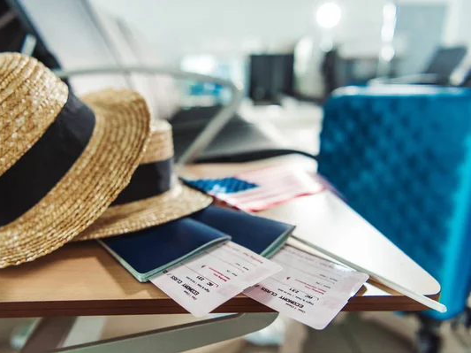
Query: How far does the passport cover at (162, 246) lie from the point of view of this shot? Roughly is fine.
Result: It's about 36 centimetres away.
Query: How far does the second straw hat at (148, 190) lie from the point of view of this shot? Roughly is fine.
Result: It's about 43 centimetres away.
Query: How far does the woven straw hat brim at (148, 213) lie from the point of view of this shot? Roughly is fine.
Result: It's about 40 centimetres away.
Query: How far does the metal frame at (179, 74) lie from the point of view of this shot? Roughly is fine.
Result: It's about 66 centimetres away.
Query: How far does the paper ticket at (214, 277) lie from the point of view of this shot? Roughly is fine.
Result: It's about 32 centimetres away.
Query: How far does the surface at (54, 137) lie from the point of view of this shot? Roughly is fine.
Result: It's about 37 centimetres away.
